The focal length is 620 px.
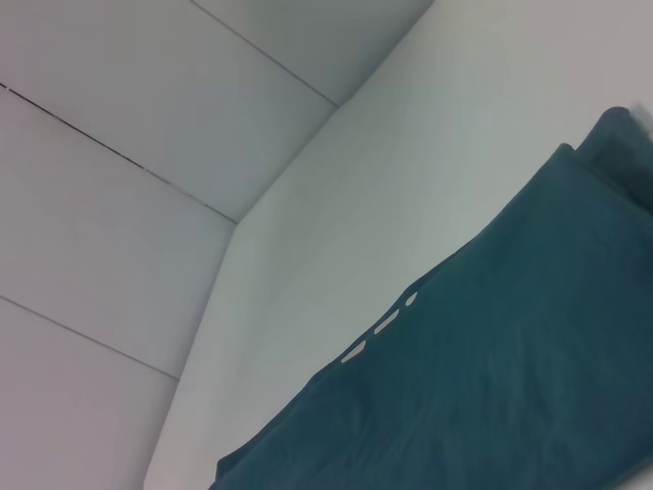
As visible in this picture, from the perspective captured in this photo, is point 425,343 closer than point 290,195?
Yes

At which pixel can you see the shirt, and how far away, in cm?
(490, 379), 37.1 cm

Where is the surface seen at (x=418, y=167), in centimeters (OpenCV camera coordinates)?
(8.9, -8.2, 63.7)

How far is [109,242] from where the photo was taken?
110.1 cm

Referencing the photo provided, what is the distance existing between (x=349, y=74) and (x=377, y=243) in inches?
19.06

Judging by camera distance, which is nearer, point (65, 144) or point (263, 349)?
point (263, 349)

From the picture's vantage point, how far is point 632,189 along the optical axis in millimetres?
355

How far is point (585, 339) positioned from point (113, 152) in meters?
1.040

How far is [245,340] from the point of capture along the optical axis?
84.2 centimetres

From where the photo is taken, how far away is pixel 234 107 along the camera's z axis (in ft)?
3.568

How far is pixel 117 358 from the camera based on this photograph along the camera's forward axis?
1.005m

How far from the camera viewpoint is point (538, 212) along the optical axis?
417 mm

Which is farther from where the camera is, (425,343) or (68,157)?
(68,157)

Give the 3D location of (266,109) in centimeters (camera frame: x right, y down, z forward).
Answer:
(-11.5, -24.1, 108.6)

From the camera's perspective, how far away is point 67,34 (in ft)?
3.317

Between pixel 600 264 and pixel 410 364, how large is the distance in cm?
16.3

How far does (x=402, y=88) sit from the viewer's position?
2.703 feet

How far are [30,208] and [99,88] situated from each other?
0.779 ft
